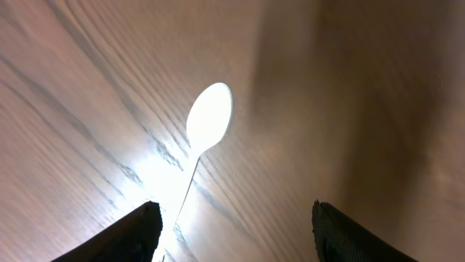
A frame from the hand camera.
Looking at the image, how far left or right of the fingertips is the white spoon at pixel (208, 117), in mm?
left 23 millimeters

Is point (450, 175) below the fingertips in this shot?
no

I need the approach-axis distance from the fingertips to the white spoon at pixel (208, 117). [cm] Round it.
~13 centimeters

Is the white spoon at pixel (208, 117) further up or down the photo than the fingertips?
up

